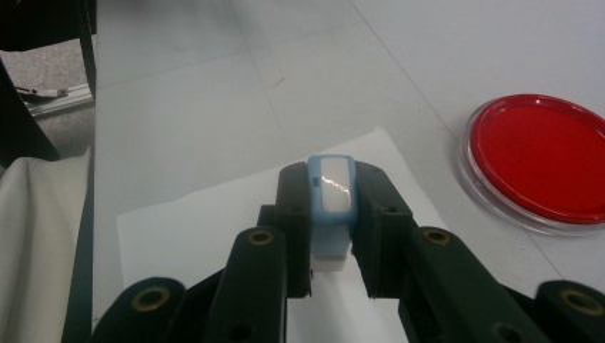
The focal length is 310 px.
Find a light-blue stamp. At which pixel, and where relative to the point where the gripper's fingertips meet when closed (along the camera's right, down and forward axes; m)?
(331, 207), offset (-0.001, 0.003, -0.034)

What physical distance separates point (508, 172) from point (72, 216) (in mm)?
307

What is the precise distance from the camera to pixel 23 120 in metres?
0.36

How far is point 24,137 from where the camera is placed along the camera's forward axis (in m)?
0.36

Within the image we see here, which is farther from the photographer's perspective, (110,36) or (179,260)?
(110,36)

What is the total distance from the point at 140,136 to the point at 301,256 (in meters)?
0.15

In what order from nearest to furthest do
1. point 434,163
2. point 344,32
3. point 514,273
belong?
point 514,273 → point 434,163 → point 344,32

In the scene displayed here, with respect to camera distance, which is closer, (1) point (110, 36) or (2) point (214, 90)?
(2) point (214, 90)

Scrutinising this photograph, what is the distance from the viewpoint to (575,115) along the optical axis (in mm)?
164

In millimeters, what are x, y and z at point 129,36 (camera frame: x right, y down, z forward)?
(-132, -103, 235)

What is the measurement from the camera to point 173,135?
18.5cm

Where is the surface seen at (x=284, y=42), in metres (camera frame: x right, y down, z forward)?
(-0.013, -0.094, 0.226)

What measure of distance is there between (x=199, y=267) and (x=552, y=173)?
17.4cm

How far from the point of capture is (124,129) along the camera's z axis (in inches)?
7.42

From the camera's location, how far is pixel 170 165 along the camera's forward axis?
6.84 inches

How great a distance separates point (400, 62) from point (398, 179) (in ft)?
0.30

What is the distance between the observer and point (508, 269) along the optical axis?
0.14 metres

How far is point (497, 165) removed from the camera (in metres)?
0.15
